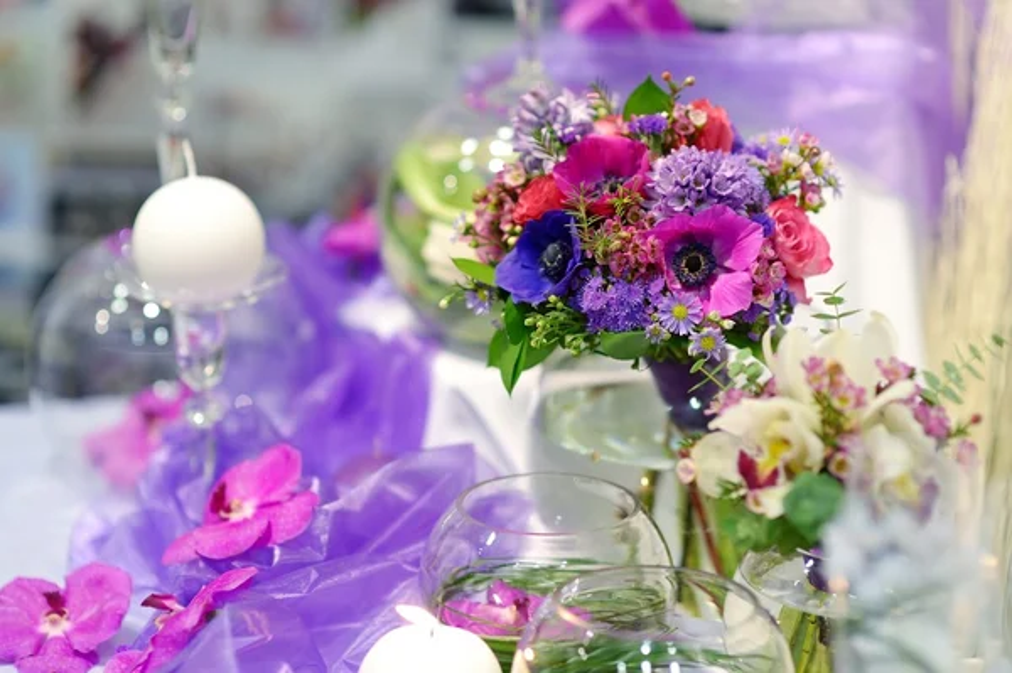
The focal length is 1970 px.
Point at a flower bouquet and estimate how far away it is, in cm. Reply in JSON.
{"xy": [645, 240], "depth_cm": 110.2}
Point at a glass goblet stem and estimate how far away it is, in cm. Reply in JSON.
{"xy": [201, 366], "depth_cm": 139.0}
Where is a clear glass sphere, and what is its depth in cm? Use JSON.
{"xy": [140, 361], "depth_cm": 155.4}
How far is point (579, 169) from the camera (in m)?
1.138
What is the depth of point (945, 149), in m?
1.570
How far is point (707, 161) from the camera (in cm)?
110.6
